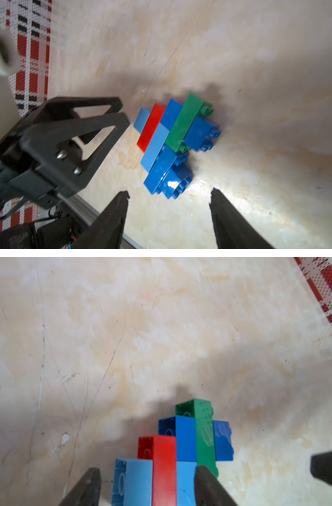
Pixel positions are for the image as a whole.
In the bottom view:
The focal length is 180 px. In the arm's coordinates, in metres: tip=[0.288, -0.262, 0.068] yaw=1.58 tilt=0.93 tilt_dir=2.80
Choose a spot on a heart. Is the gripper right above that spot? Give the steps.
Heart: at (175, 457)
Where the gripper would land: (128, 471)
Gap right in the picture ≈ 0.037 m
Gap up in the picture ≈ 0.008 m
Picture right, in the arm's axes = (cos(yaw), sin(yaw)) = (cos(1.58), sin(1.58)) = (-0.009, 1.000)
Picture up, in the arm's axes = (-sin(yaw), cos(yaw)) = (-1.000, -0.009)
Move = gap right × picture right + gap up × picture up = 0.037 × (-0.009, 1.000) + 0.008 × (-1.000, -0.009) = (-0.008, 0.037) m
New position = tip + move = (0.288, -0.262) + (-0.008, 0.037) = (0.280, -0.225) m
Distance to move = √((-0.008)² + 0.037²) = 0.038 m
Lined up (within 0.02 m)? 0.038 ≥ 0.02, so no
